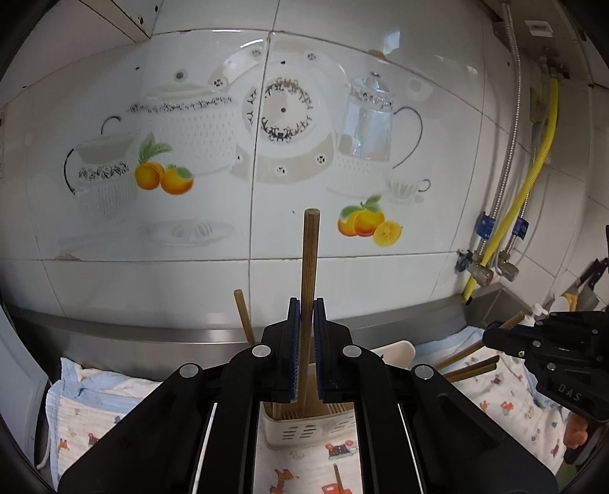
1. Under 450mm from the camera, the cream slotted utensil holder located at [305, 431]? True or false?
True.
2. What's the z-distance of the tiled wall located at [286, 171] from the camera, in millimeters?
228mm.
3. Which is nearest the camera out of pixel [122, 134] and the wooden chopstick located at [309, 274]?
The wooden chopstick located at [309, 274].
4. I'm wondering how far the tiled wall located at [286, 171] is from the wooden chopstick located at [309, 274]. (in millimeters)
151mm.
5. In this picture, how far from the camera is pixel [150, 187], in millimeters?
193mm.
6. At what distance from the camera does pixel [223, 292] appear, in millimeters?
273mm.
